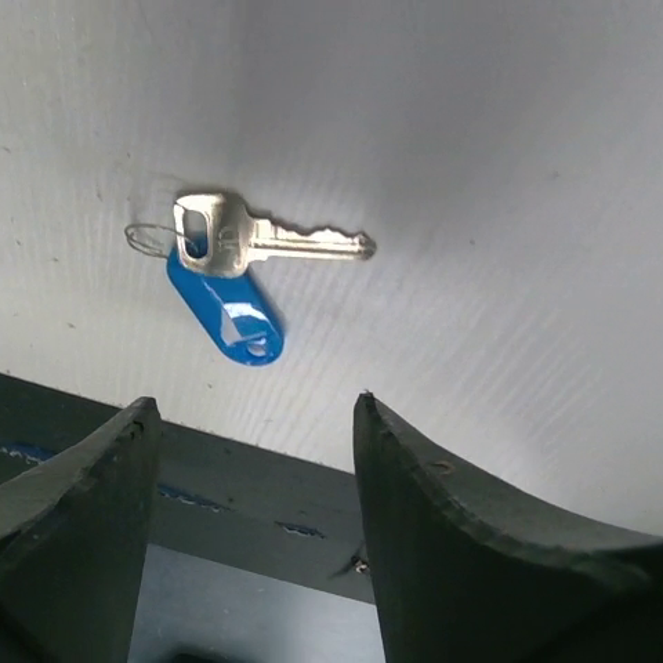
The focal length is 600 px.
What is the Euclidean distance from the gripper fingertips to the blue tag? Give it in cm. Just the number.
3.7
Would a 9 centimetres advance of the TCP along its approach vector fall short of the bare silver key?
no
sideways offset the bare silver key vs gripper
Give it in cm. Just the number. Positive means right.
-0.3
